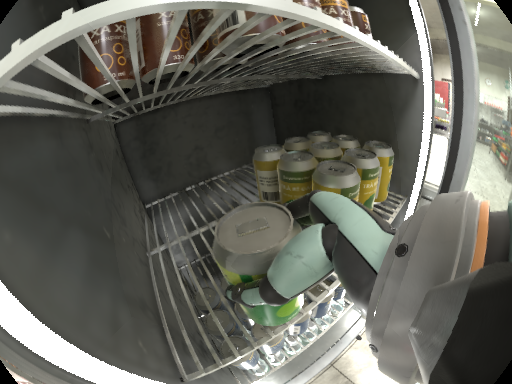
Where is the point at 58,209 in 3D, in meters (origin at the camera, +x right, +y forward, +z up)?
(-0.149, 0.081, -0.013)

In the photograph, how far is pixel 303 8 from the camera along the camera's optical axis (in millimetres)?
55

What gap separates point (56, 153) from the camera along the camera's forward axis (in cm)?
9.0

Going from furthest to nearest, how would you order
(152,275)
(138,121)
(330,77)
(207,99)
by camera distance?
1. (207,99)
2. (138,121)
3. (330,77)
4. (152,275)

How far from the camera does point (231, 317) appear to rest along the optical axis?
0.330m

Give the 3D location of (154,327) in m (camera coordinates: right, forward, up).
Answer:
(-0.119, 0.152, -0.159)

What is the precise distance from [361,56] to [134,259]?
416mm

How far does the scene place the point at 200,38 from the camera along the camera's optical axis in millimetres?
83

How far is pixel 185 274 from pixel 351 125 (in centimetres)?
75.1

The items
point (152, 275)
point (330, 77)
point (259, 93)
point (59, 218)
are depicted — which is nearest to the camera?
point (59, 218)

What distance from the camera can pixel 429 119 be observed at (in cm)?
21.6

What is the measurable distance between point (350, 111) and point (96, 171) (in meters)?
0.512

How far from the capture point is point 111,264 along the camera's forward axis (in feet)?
0.461

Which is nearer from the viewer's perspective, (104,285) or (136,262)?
(104,285)

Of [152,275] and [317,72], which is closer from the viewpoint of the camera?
[152,275]

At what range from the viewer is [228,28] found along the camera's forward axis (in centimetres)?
11.3

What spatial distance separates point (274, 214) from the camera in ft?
0.436

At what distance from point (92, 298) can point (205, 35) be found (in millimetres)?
193

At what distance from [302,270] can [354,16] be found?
36.2cm

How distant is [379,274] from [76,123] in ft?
0.975

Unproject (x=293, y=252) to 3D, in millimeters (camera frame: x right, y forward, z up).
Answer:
(16, 76, -26)

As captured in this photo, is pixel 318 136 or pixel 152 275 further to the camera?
pixel 318 136

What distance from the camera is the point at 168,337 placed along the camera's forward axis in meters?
0.155
